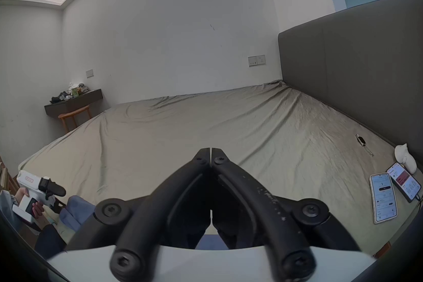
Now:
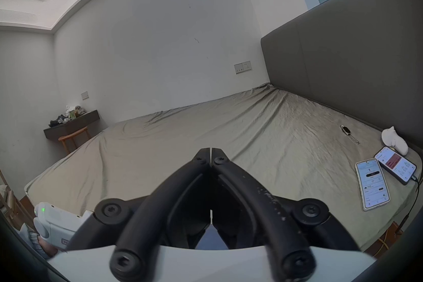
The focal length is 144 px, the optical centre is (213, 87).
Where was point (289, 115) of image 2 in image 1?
[304, 116]
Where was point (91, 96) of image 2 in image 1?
[96, 74]
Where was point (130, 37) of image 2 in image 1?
[142, 17]
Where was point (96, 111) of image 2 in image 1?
[100, 90]
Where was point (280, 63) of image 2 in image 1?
[297, 61]
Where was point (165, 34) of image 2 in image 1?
[179, 17]
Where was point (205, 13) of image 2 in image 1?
[223, 0]
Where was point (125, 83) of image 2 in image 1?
[133, 64]
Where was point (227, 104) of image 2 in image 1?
[237, 96]
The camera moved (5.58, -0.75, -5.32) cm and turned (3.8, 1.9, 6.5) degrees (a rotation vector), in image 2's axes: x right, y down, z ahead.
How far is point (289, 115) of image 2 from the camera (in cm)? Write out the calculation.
Match in image 1: (304, 116)
Lens distortion: too large to triangulate
Depth ≈ 69.2 cm
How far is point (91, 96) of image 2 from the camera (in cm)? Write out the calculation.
Match in image 1: (96, 74)
Lens distortion: too large to triangulate
Depth ≈ 155.9 cm
